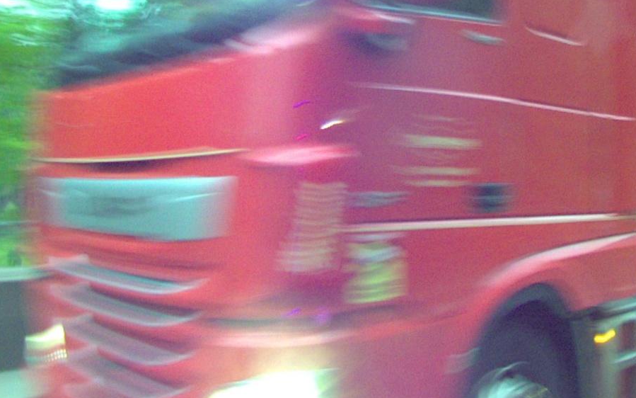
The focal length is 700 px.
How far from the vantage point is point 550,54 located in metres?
3.29

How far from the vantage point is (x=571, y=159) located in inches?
134

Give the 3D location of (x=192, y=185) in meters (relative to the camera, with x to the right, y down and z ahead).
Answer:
(-0.61, -0.06, 3.39)

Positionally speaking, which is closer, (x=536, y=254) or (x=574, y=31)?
(x=536, y=254)

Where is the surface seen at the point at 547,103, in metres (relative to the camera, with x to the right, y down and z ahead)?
(1.07, -0.43, 3.31)

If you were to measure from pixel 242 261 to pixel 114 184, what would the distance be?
1290 millimetres

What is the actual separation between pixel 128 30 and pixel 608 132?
281 centimetres

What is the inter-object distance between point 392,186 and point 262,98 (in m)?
0.77

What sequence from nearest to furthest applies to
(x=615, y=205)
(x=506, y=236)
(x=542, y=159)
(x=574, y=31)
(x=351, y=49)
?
1. (x=351, y=49)
2. (x=506, y=236)
3. (x=542, y=159)
4. (x=574, y=31)
5. (x=615, y=205)

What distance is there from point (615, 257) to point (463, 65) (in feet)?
4.81

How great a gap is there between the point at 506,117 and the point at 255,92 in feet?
3.56

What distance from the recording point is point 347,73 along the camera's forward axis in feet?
8.73

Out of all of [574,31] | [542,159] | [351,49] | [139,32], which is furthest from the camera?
[139,32]

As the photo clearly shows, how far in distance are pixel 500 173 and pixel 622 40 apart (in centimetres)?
132

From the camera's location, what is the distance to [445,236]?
2738 millimetres

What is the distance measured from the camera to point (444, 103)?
2.78 m

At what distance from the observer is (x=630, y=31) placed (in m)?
3.86

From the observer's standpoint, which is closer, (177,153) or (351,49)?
(351,49)

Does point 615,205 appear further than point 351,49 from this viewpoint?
Yes

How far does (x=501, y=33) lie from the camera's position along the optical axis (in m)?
3.04

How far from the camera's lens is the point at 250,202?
303 cm

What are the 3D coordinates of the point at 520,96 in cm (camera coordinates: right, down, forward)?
(89, -43, 311)

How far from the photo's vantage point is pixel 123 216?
157 inches
